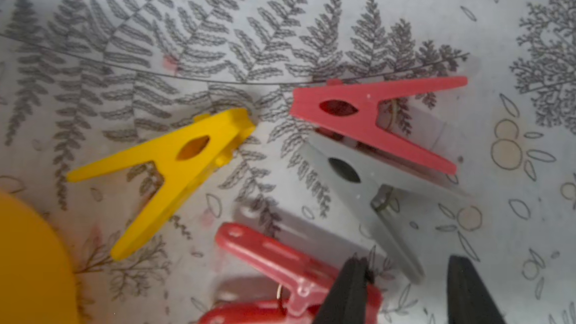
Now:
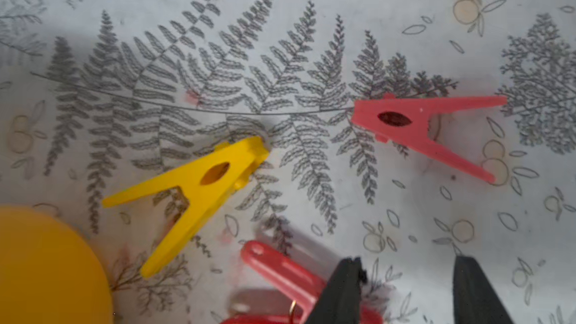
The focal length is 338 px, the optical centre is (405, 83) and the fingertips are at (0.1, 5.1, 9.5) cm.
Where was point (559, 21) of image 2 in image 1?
out of view
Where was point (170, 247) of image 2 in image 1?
[144, 228]
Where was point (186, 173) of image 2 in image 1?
[161, 147]
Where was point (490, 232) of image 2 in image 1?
[500, 220]
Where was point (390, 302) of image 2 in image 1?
[388, 292]
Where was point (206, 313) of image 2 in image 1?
[186, 299]
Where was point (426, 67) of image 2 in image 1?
[433, 35]
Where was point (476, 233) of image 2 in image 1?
[484, 221]
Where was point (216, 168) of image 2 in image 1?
[195, 142]
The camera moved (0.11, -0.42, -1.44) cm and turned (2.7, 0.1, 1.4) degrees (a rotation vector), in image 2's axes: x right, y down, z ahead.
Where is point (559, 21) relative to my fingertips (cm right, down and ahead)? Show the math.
In image 1: out of view, so can't triangulate
Depth by eye ≈ 13.6 cm
Right of the camera ≈ 6.2 cm
Down from the camera ≈ -2.3 cm
Offset = (right, down, depth) − fingertips = (6.2, -2.3, 13.6) − (0.1, 5.1, 9.5) = (6.1, -7.4, 4.1) cm
If I closed now, would that point be between the fingertips? no
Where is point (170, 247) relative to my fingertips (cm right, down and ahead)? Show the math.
In image 1: (144, 228)
Lens distortion: small
Without the rotation = (144, 228) rotated by (-2.7, -0.1, -1.4) degrees = (141, 254)
Disparity in x = 141 − 170 = -29 px
Pixels from centre = 141 − 405 = -264 px
Depth = (focal length × move right − pixels from centre × move ahead) ÷ disparity = (338 × 0.11 − (-264) × (-1.44)) ÷ (-29) = (37.18 − 380.16) ÷ (-29) = -342.98 ÷ (-29) = 11.8 cm
Right of the camera ≈ -8.2 cm
Down from the camera ≈ 5.3 cm
Offset = (right, down, depth) − fingertips = (-8.2, 5.3, 11.8) − (0.1, 5.1, 9.5) = (-8.3, 0.2, 2.3) cm
If I closed now, would that point be between the fingertips? no
